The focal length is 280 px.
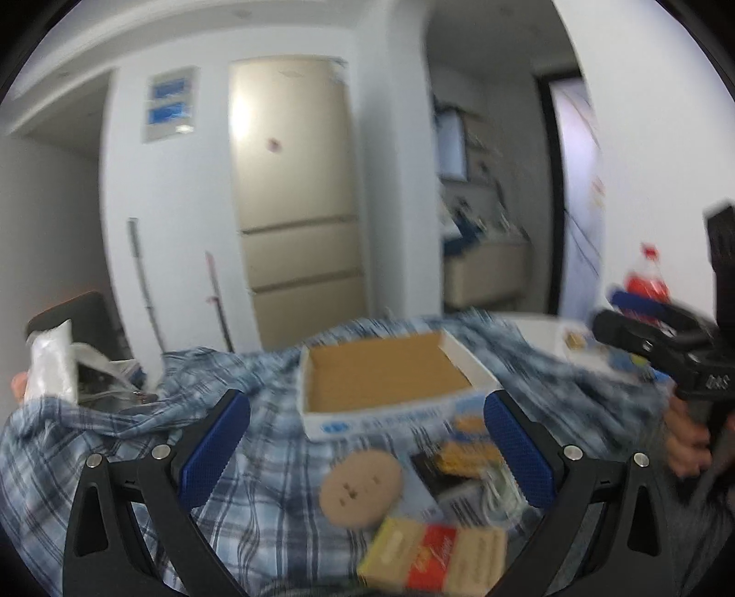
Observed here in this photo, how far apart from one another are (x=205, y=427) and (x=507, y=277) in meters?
1.978

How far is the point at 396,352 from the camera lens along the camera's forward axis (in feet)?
1.571

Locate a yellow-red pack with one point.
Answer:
(432, 555)

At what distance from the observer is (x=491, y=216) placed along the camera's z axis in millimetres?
2096

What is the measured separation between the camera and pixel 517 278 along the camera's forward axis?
1.807 metres

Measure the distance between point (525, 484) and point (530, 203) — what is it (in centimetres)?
230.5

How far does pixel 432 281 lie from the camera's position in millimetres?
1552

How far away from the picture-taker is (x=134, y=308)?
4.253ft

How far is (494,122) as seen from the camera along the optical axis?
1.853 m

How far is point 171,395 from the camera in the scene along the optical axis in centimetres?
34.5

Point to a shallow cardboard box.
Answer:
[386, 383]

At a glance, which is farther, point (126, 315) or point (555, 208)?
point (555, 208)

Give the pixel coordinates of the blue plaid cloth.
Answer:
(115, 440)

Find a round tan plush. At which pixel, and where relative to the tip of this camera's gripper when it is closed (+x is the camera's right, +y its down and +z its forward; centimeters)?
(360, 486), offset (-0.6, 11.8, 7.9)

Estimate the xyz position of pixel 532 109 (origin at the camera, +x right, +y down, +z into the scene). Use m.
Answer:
(1.269, -1.541, 1.480)

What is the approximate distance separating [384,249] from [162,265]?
1.335m

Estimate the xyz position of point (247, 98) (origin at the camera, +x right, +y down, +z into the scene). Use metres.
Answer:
(-0.503, -0.889, 0.858)

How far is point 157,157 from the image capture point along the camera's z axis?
1.118 meters

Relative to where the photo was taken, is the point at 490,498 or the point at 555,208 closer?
the point at 490,498

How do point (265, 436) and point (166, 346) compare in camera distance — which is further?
point (166, 346)

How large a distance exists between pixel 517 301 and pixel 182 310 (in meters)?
2.497
